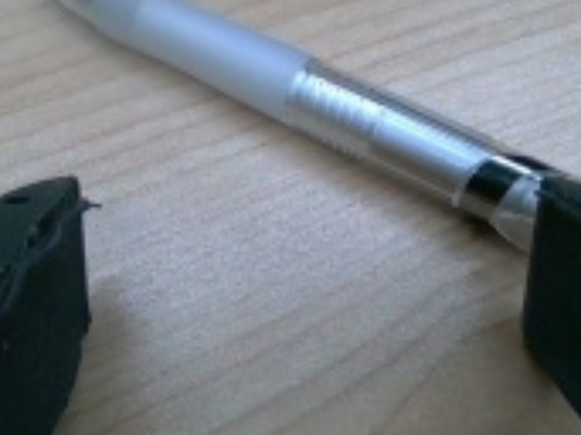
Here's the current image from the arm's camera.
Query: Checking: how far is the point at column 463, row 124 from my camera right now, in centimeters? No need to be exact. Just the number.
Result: 13
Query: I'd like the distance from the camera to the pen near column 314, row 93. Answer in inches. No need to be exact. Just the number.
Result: 5
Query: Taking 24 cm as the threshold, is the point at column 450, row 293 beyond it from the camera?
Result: No
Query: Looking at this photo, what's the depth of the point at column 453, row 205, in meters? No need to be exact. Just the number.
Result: 0.12
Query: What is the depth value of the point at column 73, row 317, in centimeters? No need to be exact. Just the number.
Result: 9
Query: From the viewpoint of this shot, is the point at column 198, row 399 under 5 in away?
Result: Yes
